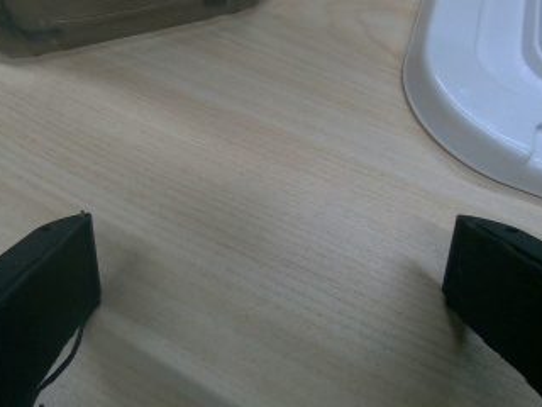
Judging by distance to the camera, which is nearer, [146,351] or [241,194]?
[146,351]

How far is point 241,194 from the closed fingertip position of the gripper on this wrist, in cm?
1.2

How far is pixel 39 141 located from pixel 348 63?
0.113m

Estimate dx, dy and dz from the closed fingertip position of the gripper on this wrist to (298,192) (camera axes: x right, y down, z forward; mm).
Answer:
(10, -10, 2)

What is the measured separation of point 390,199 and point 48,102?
0.120m

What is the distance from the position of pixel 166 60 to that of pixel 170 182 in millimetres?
54

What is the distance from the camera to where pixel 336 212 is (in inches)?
4.42

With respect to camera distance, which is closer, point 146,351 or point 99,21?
point 146,351

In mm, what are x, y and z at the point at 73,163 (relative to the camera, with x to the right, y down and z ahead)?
(-63, -13, 113)

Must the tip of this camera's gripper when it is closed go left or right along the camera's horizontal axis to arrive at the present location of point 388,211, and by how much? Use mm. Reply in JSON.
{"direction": "right", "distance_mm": 36}

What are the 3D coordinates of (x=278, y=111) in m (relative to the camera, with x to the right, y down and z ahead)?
(0.002, -0.032, 0.128)

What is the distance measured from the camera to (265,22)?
0.149m

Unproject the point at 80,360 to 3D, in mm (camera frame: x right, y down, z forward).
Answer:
(-48, 39, 88)

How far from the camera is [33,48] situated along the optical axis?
0.129 m

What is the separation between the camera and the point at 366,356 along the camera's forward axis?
0.310ft

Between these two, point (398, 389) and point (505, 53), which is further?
point (505, 53)

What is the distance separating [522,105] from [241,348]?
11.0 centimetres

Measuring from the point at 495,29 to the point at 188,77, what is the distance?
0.367ft

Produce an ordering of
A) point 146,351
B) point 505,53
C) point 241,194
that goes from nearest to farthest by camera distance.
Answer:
point 146,351 < point 241,194 < point 505,53

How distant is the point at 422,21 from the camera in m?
0.143

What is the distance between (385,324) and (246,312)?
0.036 metres

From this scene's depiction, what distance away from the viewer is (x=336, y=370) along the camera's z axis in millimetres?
92

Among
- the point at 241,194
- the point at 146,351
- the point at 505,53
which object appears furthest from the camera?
the point at 505,53

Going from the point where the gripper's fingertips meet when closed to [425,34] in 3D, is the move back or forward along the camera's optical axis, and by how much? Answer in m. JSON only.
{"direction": "forward", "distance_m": 0.021}

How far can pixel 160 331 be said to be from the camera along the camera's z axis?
0.304ft

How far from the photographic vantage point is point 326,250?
10.7 cm

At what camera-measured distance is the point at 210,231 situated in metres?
0.106
